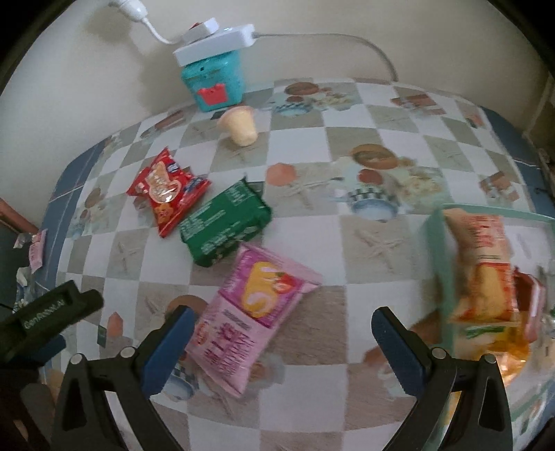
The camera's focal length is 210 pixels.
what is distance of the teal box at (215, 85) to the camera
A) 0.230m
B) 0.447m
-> A
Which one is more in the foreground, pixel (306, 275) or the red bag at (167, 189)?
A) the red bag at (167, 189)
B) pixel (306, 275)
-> B
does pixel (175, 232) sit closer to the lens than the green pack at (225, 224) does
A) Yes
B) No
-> B
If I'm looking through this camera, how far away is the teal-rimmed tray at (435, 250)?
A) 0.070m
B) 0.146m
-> B
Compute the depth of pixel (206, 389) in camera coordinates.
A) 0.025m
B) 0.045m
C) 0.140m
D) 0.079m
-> C
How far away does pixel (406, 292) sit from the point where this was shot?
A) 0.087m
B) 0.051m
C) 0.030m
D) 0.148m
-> D
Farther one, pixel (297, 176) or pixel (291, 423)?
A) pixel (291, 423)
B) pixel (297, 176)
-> B
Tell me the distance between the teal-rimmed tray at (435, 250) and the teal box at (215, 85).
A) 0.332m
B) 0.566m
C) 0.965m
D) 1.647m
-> A
